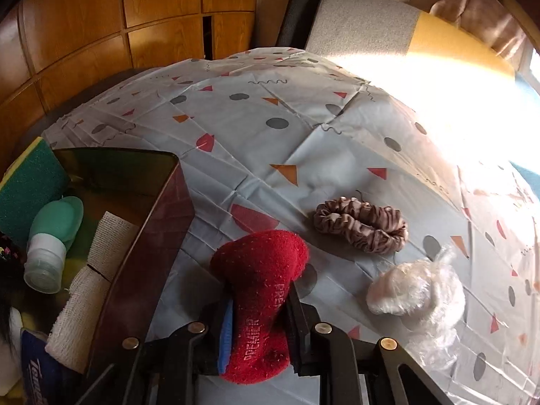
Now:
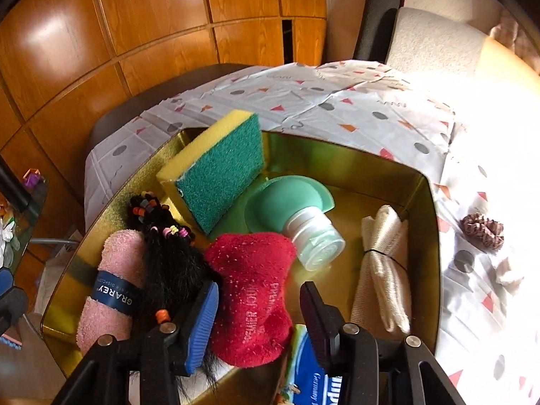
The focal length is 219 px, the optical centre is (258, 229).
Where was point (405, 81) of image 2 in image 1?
[310, 60]
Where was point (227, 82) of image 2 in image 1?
[114, 90]
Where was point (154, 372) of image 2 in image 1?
on the gripper
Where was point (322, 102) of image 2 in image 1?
[177, 96]
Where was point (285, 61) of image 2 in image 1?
[204, 58]
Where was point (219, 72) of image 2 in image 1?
[118, 79]
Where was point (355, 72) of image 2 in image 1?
[255, 59]
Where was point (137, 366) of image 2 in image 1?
on the gripper
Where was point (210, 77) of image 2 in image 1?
[107, 87]
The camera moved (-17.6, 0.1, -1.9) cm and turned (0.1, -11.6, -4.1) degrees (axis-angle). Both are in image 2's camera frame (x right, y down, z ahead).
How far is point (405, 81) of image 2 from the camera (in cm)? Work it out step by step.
In image 1: (310, 60)
Lens distortion: too large to triangulate
Depth ≈ 42.4 cm
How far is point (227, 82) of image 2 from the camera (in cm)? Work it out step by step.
In image 1: (114, 90)
Lens distortion: too large to triangulate
Depth ≈ 46.1 cm
